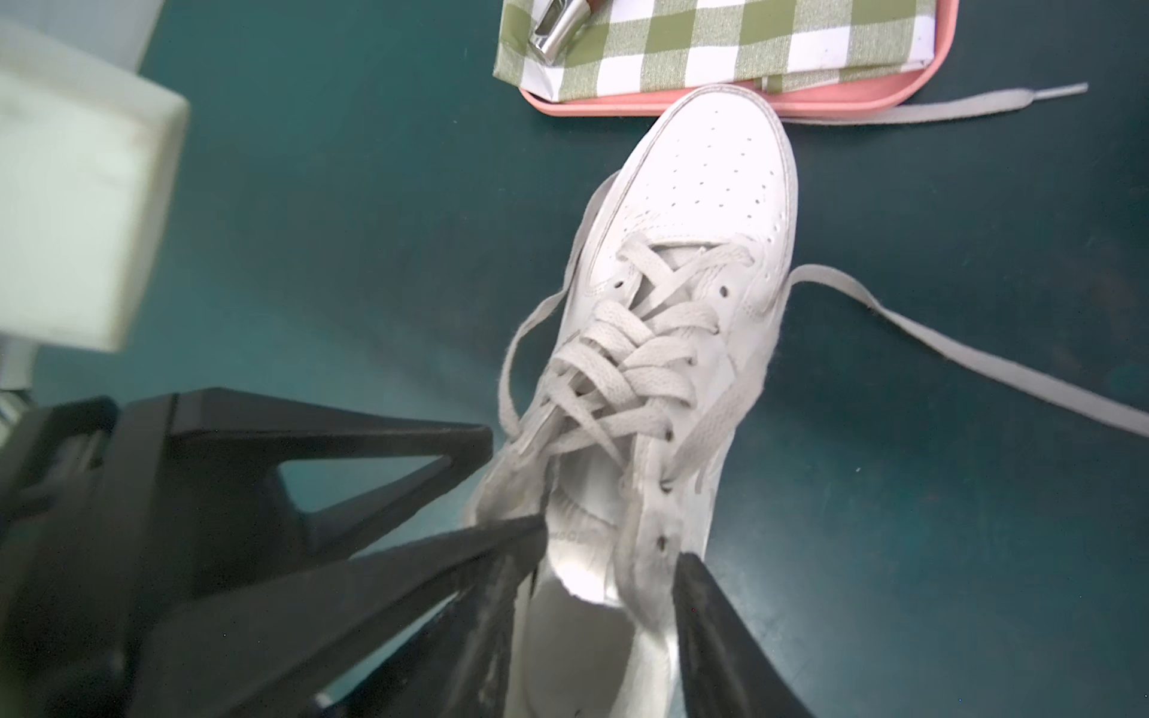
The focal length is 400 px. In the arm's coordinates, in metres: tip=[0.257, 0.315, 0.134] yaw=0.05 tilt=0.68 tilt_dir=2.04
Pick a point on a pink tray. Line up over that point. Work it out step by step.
Pink tray: pixel (933, 72)
Where the gripper would land: (653, 494)
Gap right in the image: about 0.130 m
Gap up in the image: about 0.182 m
Image right, in the arm's axes = (cos(yaw), sin(yaw)) = (cos(0.05), sin(0.05)) = (0.999, 0.050)
Image up, in the arm's axes = (-sin(yaw), cos(yaw)) = (-0.050, 0.999)
Move = gap right * image right + gap up * image up = 0.130 * (0.999, 0.050) + 0.182 * (-0.050, 0.999) = (0.121, 0.188) m
Goal = tip + move = (0.257, 0.315) + (0.121, 0.188) = (0.378, 0.503) m
Length of the move = sqrt(0.121^2 + 0.188^2) = 0.224 m
Lined up before moving (within 0.02 m)? 0.224 >= 0.02, so no
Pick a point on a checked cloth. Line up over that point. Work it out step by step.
Checked cloth: pixel (715, 43)
Where the gripper would land: (653, 494)
Gap right in the image: about 0.038 m
Gap up in the image: about 0.217 m
Image right, in the arm's axes = (cos(yaw), sin(yaw)) = (cos(0.05), sin(0.05)) = (0.999, 0.050)
Image up, in the arm's axes = (-sin(yaw), cos(yaw)) = (-0.050, 0.999)
Move = gap right * image right + gap up * image up = 0.038 * (0.999, 0.050) + 0.217 * (-0.050, 0.999) = (0.027, 0.219) m
Goal = tip + move = (0.257, 0.315) + (0.027, 0.219) = (0.284, 0.534) m
Length of the move = sqrt(0.027^2 + 0.219^2) = 0.221 m
Lined up before moving (within 0.02 m)? 0.221 >= 0.02, so no
